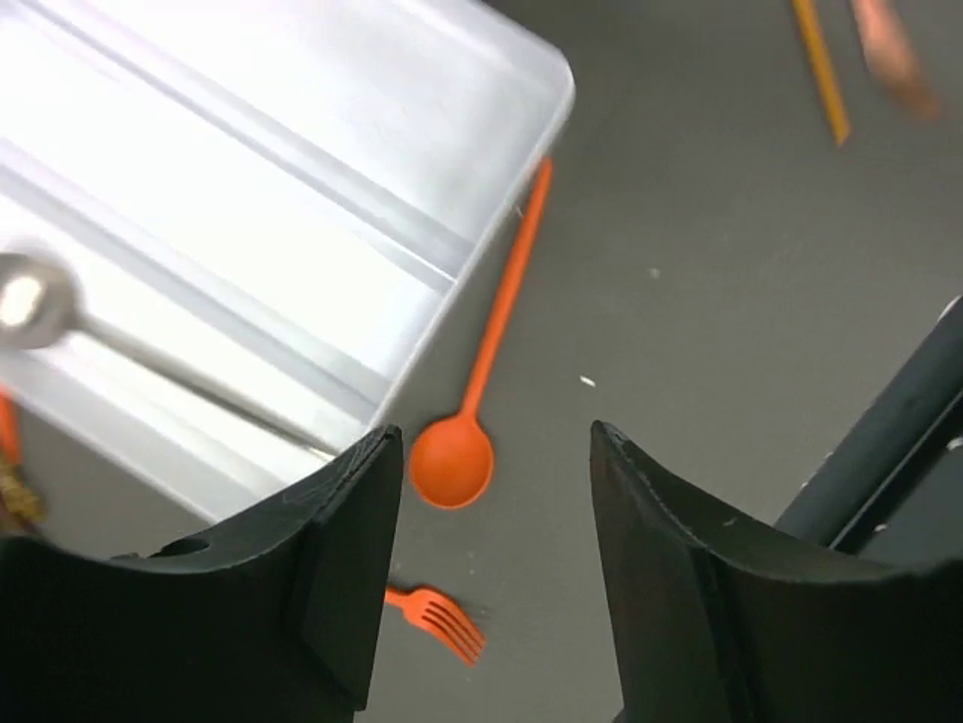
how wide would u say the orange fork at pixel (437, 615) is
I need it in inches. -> approx. 0.9 inches
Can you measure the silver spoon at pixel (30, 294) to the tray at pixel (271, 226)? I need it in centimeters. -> approx. 12.4 centimeters
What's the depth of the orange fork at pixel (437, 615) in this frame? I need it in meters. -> approx. 0.316 meters
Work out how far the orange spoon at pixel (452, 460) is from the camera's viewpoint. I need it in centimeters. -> approx. 30.2 centimeters
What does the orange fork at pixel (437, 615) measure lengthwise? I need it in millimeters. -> approx. 54 millimeters
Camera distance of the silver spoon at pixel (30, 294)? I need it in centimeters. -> approx. 29.1 centimeters
